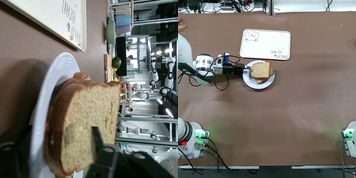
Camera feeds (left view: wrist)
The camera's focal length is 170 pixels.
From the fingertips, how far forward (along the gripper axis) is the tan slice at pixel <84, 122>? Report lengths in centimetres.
2.2 centimetres

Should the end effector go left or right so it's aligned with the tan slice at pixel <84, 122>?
right

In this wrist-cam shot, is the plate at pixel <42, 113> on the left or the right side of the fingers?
left

